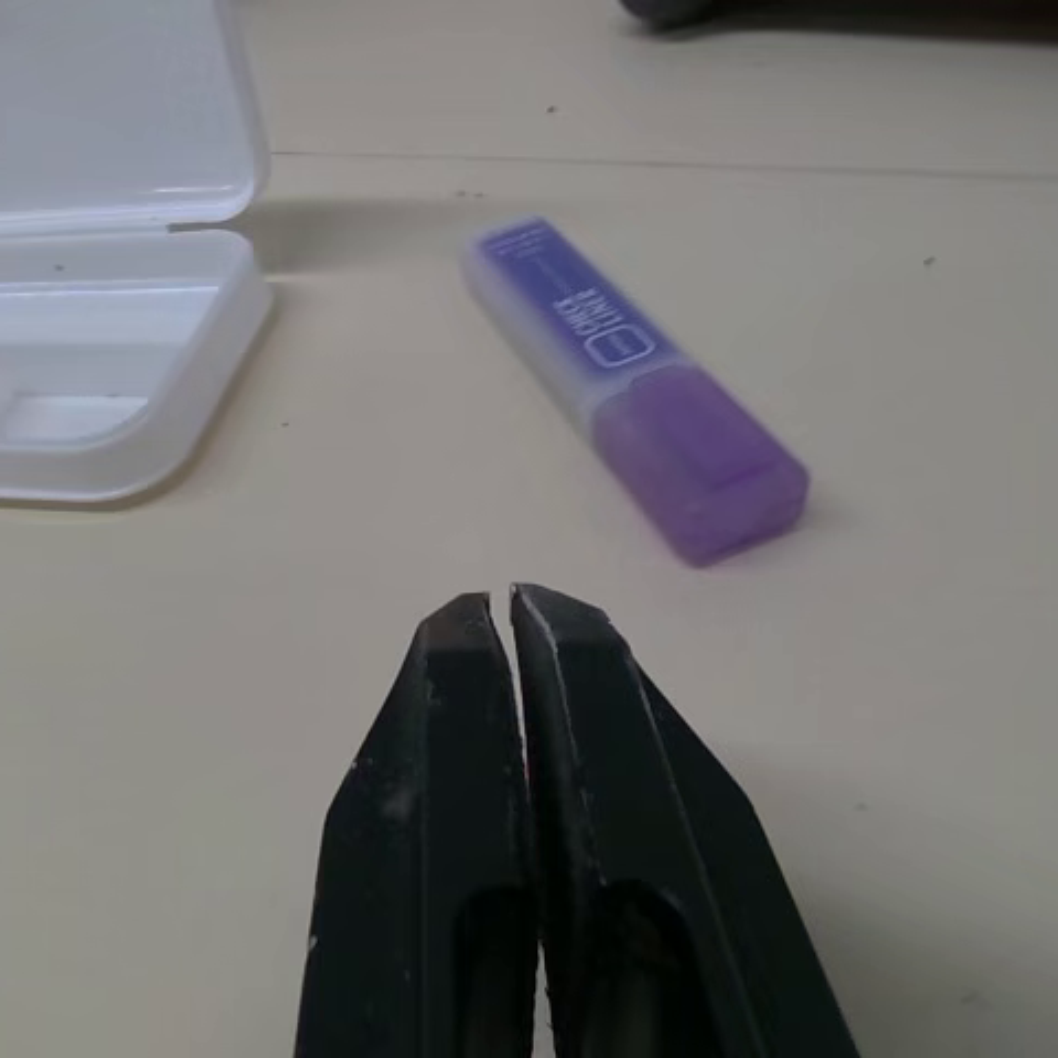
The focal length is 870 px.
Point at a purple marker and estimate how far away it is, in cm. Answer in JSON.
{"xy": [633, 382], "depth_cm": 17.3}
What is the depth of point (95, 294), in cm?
26.2
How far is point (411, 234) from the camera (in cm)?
26.1
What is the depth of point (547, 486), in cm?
18.1
